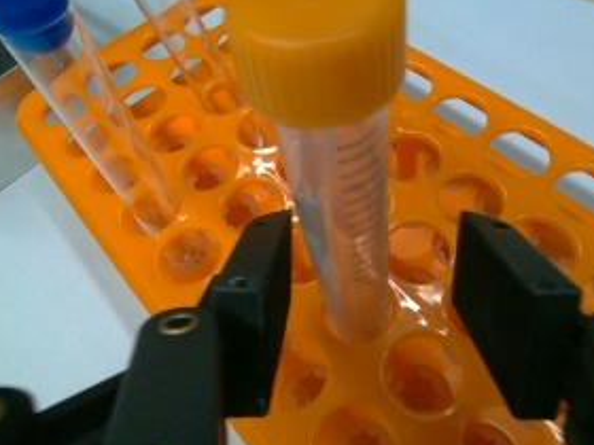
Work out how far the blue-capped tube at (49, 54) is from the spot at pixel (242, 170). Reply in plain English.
My estimate is 6.7 centimetres.
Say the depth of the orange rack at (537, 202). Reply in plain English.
The orange rack at (537, 202) sits about 12.3 centimetres away.
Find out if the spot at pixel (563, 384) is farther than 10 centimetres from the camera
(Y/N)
N
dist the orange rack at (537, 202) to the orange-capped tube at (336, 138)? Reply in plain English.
~9.1 centimetres
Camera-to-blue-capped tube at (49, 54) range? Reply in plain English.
The depth is 8.9 centimetres.
